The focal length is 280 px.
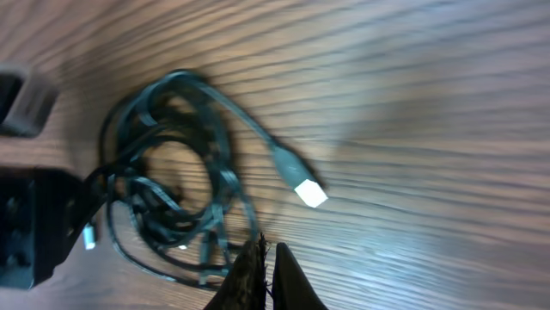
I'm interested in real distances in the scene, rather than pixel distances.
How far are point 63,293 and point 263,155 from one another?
0.348 meters

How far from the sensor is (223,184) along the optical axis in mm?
198

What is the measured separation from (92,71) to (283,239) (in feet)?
0.649

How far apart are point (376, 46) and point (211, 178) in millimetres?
135

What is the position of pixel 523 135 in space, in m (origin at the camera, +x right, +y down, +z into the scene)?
(0.115, -0.008, 0.126)

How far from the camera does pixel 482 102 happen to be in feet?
0.422

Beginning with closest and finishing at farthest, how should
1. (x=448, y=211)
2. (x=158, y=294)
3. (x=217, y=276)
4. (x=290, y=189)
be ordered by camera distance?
1. (x=448, y=211)
2. (x=290, y=189)
3. (x=217, y=276)
4. (x=158, y=294)

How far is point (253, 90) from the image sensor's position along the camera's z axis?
172mm

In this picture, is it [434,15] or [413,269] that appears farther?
[413,269]

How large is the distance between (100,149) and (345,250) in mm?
216

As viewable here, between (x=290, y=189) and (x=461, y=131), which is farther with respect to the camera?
(x=290, y=189)

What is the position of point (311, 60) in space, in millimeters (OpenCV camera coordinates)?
(21, -51, 153)

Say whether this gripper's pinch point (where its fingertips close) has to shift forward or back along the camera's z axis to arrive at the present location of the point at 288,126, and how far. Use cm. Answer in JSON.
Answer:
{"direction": "forward", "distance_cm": 7.4}

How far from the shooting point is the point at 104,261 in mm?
288

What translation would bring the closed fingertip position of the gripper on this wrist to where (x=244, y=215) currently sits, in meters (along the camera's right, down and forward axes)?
(-0.020, 0.010, 0.106)

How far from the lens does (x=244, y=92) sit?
6.86 inches

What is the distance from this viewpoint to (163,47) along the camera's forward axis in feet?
0.616

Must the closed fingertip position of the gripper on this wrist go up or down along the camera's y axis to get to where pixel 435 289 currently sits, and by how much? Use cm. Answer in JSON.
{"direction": "down", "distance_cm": 4.5}

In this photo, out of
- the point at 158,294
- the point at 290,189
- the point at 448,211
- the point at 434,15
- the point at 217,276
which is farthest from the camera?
the point at 158,294

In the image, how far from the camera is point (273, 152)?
17.5cm

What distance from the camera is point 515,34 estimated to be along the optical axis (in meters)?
0.118

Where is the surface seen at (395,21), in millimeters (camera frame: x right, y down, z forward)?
(59, -64, 133)

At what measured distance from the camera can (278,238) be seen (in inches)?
7.66

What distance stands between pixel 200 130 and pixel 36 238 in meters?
0.113

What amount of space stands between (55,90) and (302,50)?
17.7cm

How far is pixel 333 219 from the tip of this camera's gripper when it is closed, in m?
0.089

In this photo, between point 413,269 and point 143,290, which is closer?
point 413,269
